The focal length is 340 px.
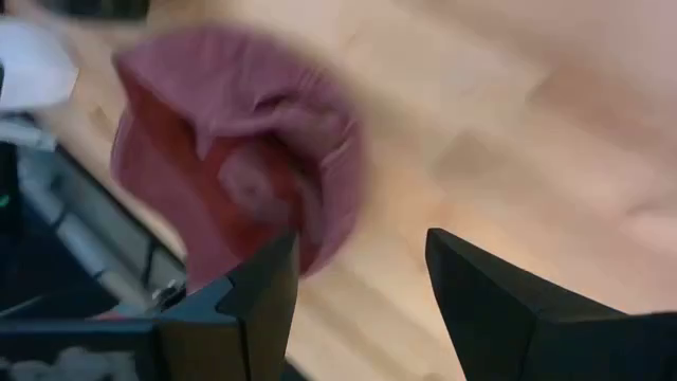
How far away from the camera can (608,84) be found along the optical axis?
0.160m

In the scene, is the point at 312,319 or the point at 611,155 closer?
the point at 611,155

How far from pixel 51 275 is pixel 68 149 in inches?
109.22

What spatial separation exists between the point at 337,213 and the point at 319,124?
0.058 metres

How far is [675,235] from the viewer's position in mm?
164

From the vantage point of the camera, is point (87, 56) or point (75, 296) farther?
point (75, 296)

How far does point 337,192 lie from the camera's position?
0.715ft

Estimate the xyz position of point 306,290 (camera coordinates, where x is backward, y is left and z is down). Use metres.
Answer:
(-0.305, 0.027, 0.087)

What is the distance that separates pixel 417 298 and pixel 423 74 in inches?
6.07

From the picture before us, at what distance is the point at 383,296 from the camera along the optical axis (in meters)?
0.264

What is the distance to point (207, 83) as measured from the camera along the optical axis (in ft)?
0.739

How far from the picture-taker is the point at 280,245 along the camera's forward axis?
9.2cm

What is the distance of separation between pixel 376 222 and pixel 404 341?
0.099 meters

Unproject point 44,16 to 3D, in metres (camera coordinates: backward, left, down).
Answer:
(-0.389, 0.333, -0.200)

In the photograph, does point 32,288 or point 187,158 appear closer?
point 187,158

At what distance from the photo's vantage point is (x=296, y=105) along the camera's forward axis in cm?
21.5

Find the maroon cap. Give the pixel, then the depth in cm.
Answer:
(238, 168), 25.1 cm

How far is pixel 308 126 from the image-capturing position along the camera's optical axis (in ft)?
0.695
